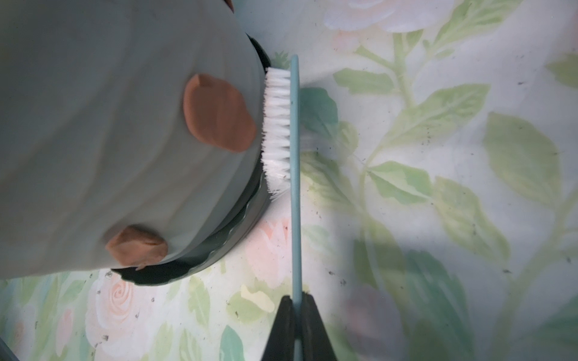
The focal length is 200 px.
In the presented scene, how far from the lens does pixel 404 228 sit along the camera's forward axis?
11.6 cm

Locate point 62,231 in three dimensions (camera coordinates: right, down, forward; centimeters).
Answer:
(-7.8, 1.6, 7.0)

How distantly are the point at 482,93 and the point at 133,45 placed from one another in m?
0.171

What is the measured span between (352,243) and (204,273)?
121 millimetres

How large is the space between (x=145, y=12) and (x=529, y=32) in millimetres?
192

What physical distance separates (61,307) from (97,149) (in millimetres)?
309

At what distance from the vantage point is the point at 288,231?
5.67 inches

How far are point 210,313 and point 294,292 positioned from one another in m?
0.106

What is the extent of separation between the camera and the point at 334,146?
147 millimetres

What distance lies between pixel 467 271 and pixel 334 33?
0.181 metres

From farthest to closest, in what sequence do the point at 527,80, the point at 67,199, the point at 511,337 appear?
the point at 527,80 > the point at 511,337 > the point at 67,199

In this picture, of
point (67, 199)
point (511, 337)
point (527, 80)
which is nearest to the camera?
point (67, 199)

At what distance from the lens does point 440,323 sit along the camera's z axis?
0.099m

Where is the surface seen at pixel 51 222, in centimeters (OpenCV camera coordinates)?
(-7.7, 1.3, 6.6)

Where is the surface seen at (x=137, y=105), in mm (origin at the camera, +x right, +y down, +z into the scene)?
(-53, -24, 72)

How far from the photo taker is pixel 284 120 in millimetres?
106

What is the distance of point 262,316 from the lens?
13.6cm

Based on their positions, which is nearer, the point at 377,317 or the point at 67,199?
the point at 67,199

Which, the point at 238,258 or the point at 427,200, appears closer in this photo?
the point at 427,200

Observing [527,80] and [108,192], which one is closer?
[108,192]

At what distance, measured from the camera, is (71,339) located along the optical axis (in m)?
0.216

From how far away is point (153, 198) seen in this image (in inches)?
3.42

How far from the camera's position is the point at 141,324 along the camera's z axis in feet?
0.593
